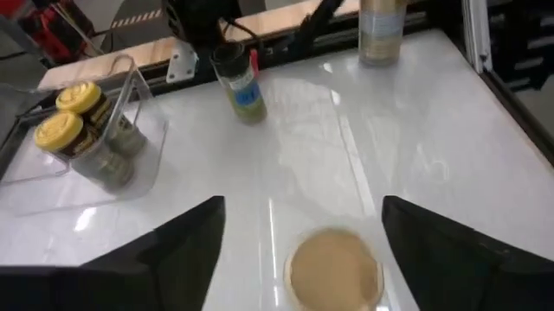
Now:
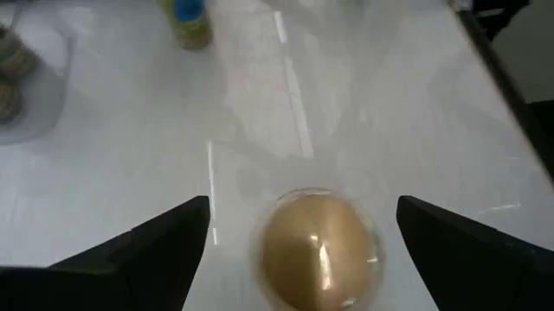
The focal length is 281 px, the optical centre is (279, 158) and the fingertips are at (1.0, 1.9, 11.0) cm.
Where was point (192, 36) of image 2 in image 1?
[250, 116]
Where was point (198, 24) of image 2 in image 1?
[255, 105]
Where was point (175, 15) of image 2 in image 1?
[236, 100]
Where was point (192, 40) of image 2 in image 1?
[250, 118]
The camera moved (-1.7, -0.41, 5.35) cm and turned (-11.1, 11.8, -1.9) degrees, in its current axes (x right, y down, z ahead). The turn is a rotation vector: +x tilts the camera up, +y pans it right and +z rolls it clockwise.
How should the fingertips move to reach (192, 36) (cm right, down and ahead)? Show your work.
Match in image 1: (250, 116)
Lens distortion: small, but the shift is too small to rely on once the turn is undone
Depth ≈ 29.6 cm
Right of the camera = (x − centre x) × depth ÷ focal length = (192 − 279) × 29.6 ÷ 281 = -9.2 cm
Down from the camera = (y − centre y) × depth ÷ focal length = (36 − 158) × 29.6 ÷ 281 = -12.9 cm
Offset = (right, down, depth) − fingertips = (-9.2, -12.9, 29.6) − (1.0, 1.9, 11.0) = (-10.2, -14.8, 18.6) cm
Would closing now pinch that exact spot? no
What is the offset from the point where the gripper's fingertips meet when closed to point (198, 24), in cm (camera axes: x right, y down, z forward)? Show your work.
Match in image 1: (255, 105)
Lens distortion: small, but the shift is too small to rely on once the turn is undone
Depth ≈ 28.8 cm
Right of the camera = (x − centre x) × depth ÷ focal length = (198 − 279) × 28.8 ÷ 281 = -8.3 cm
Down from the camera = (y − centre y) × depth ÷ focal length = (24 − 158) × 28.8 ÷ 281 = -13.7 cm
Offset = (right, down, depth) − fingertips = (-8.3, -13.7, 28.8) − (1.0, 1.9, 11.0) = (-9.3, -15.6, 17.8) cm
Would closing now pinch that exact spot? no
